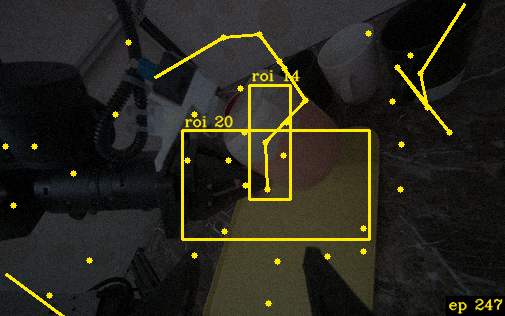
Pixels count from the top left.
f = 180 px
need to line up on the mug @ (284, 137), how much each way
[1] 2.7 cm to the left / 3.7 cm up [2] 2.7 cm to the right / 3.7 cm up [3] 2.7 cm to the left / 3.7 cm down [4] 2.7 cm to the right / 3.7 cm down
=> 2
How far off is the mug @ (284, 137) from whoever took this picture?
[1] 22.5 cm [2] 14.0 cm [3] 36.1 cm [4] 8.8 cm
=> 2
